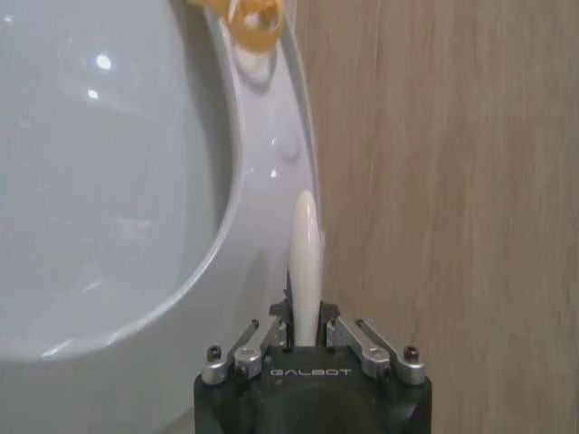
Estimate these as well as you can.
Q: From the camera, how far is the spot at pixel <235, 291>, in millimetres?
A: 223
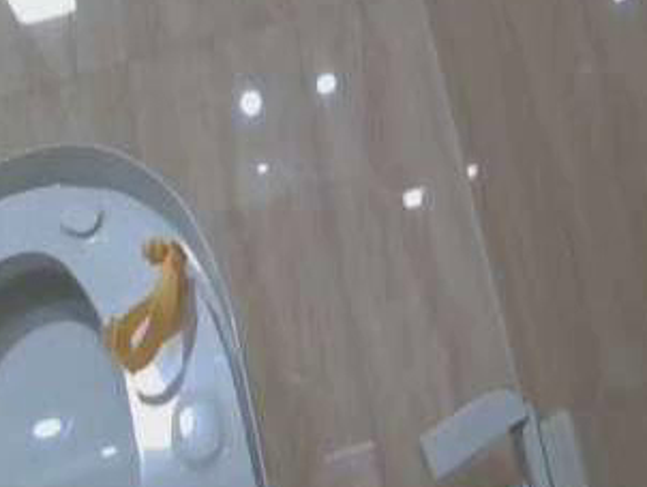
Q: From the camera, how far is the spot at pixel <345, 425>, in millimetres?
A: 729
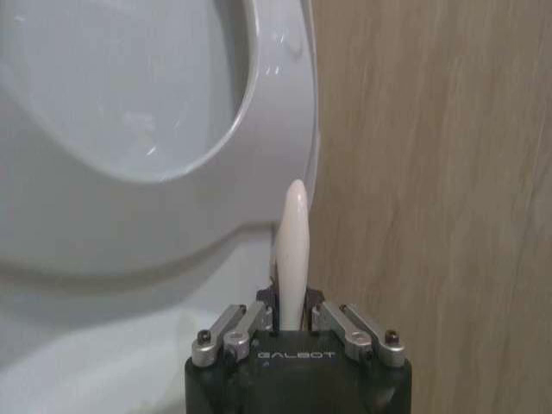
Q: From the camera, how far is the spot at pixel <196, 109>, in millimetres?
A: 293
